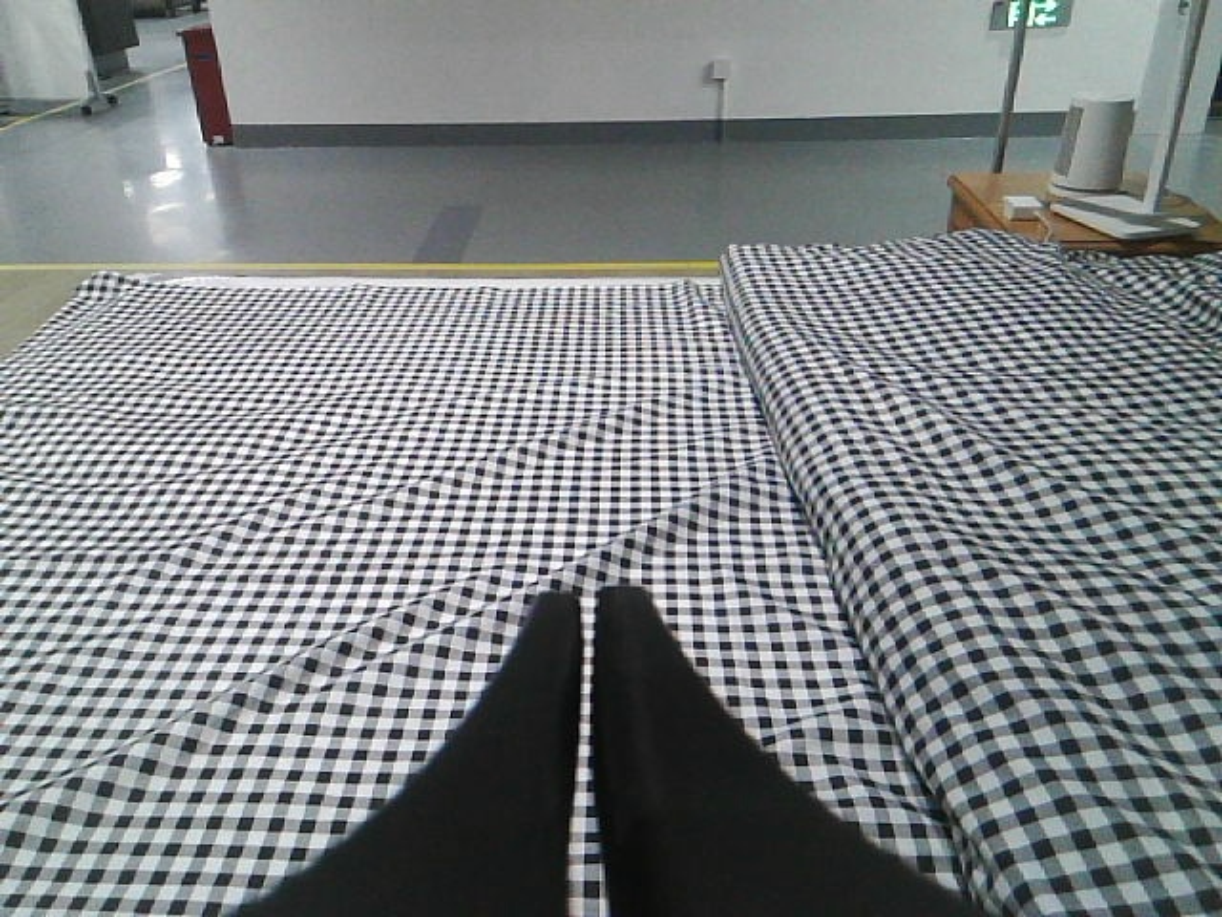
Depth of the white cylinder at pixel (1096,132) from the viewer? Estimated at 1.81 m.
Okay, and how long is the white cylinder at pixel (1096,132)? Estimated 0.17 m.
